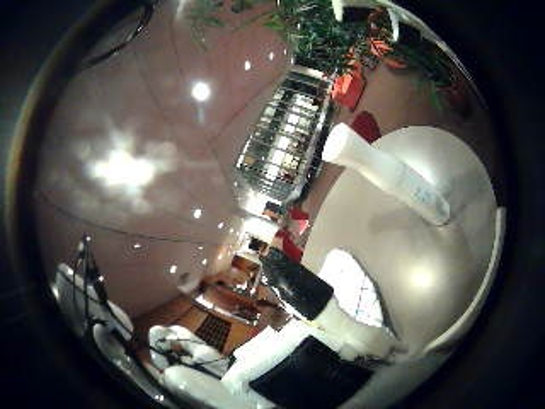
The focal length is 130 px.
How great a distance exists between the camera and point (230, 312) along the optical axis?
4016mm

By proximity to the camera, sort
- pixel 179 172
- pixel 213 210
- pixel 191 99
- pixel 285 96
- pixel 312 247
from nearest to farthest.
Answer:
pixel 312 247
pixel 191 99
pixel 179 172
pixel 213 210
pixel 285 96

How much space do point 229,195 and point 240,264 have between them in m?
3.715

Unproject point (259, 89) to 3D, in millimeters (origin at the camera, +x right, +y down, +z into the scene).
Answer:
(-389, -4182, 3866)

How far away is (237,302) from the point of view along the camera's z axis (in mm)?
4457

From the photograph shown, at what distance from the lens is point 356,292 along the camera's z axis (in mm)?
246

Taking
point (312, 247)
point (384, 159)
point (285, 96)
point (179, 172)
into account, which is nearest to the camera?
point (384, 159)

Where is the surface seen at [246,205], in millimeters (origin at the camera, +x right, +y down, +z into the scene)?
(-1207, 197, 6441)

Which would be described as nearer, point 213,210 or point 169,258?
point 169,258

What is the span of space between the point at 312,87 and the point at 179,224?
303.75 inches

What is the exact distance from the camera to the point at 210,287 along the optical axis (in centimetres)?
488.2

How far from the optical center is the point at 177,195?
8.404 ft

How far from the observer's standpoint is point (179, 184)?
251.2 cm

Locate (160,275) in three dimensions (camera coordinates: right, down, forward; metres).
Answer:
(-2.897, 1.960, 2.452)

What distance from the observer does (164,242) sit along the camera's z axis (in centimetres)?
246.5

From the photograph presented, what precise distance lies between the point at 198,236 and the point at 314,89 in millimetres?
7953

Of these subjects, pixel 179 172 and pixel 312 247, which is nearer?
pixel 312 247

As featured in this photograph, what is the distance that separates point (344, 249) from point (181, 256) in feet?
14.050

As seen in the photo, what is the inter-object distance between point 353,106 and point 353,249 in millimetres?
4258

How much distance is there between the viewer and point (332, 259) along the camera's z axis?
42.9 centimetres

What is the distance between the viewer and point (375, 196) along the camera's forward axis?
1.186 ft

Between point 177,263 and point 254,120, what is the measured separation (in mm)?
5629

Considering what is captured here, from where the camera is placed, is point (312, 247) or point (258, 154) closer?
point (312, 247)
